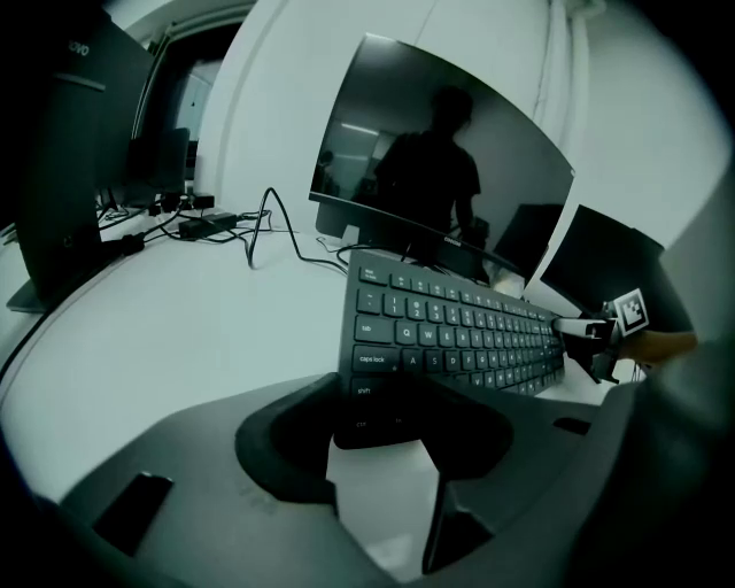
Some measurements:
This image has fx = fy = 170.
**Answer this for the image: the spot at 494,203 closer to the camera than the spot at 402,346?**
no

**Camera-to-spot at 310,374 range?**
13.0 cm

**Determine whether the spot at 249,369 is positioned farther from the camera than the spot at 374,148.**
no

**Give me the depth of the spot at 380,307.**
10.6 cm

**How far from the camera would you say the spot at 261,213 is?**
21.9 cm

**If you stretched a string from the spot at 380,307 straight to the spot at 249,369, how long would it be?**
11.5 cm

